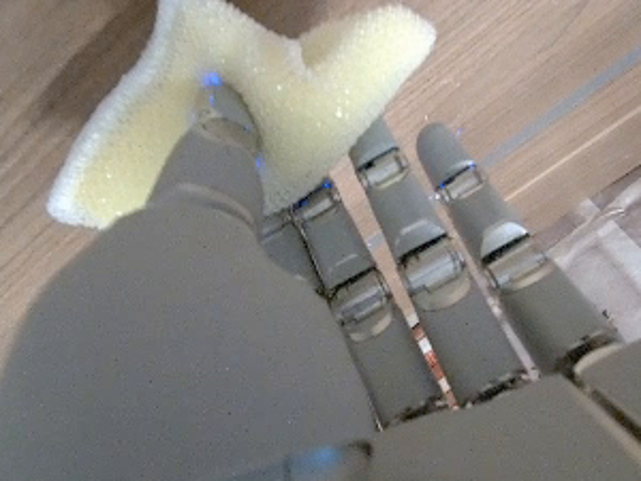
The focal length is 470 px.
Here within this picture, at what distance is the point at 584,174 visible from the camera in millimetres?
466

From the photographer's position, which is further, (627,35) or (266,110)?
(627,35)

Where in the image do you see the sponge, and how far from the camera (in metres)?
[251,97], 0.128 metres

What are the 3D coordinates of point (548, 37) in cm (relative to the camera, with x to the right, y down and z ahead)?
(12.1, -9.8, 25.4)

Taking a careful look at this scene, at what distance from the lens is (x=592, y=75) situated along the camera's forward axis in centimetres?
30.8

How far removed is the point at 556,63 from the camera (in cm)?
27.6

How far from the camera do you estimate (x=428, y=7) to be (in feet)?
0.657

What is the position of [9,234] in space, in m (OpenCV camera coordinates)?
(-0.122, -0.001, 0.199)

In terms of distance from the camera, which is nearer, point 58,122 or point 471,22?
point 58,122

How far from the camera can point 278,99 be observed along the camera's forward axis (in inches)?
5.01

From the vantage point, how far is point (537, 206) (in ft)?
1.558

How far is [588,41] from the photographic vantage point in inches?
10.81

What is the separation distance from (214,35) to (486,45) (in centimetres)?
15.9

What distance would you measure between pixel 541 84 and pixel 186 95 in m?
0.237

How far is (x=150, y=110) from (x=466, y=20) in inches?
5.89

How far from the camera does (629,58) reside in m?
0.311

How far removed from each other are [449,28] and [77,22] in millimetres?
146

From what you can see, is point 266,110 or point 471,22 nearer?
point 266,110
